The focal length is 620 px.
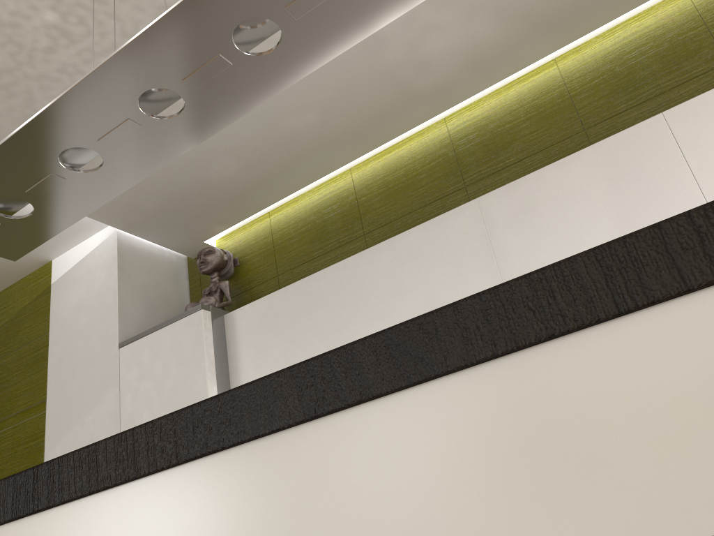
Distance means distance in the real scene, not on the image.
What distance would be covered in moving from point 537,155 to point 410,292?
2.65 ft

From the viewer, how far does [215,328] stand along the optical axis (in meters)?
2.67

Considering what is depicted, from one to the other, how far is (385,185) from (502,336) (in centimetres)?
246

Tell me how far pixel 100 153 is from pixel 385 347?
1265 mm

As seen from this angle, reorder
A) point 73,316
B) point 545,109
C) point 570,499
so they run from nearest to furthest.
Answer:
point 570,499 < point 545,109 < point 73,316

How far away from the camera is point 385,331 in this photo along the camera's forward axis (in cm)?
52

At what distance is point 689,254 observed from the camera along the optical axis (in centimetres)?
41

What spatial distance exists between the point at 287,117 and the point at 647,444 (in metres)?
2.34

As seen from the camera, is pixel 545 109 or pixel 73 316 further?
pixel 73 316

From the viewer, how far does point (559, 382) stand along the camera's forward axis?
0.44 m

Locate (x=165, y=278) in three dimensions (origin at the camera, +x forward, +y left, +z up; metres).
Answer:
(3.30, 1.02, -0.05)

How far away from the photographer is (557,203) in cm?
205

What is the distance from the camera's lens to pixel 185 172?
2.77m

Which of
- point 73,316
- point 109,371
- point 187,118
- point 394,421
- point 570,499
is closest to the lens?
point 570,499

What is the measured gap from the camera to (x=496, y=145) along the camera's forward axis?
2629mm

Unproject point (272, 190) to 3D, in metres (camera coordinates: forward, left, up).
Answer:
(3.02, 0.41, 0.38)

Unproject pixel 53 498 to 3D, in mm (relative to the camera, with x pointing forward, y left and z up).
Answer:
(693, 340, -258)

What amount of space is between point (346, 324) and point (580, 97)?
1302mm

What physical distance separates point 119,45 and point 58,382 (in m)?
1.75

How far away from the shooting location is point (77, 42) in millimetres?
2047

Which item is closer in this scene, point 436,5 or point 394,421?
point 394,421

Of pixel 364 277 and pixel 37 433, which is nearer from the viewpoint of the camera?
pixel 364 277

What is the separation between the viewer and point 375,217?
9.40 feet
